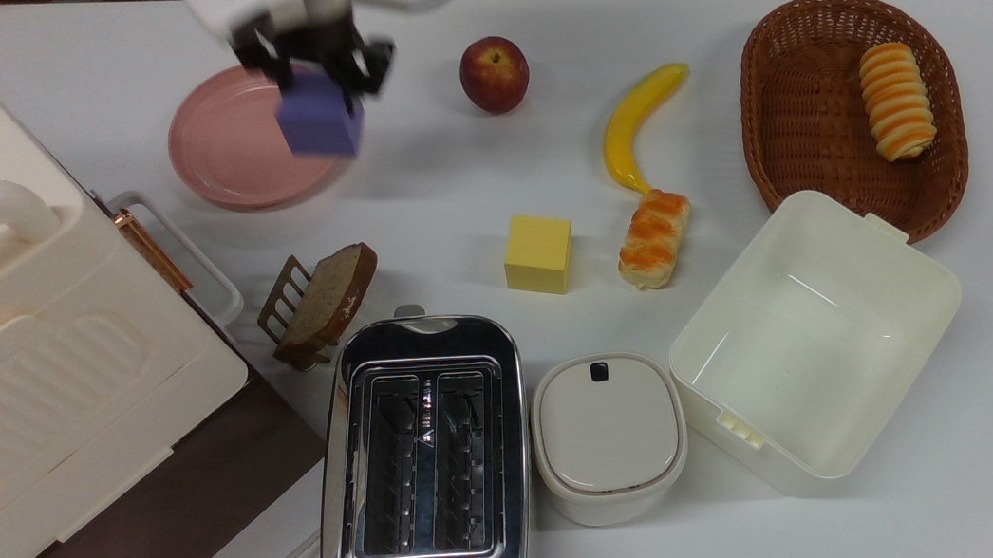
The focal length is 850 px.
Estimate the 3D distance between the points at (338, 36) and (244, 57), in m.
0.11
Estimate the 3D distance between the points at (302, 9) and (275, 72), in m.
0.15
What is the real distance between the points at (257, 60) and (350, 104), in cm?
8.7
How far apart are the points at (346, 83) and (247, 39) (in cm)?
8.7
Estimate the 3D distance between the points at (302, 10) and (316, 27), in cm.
3.5
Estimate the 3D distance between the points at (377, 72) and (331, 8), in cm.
10.7
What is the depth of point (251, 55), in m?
0.73
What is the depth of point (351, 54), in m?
0.72
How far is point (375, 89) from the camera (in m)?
0.77
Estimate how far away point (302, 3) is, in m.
0.61
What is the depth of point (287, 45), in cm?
67.3
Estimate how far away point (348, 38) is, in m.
0.70
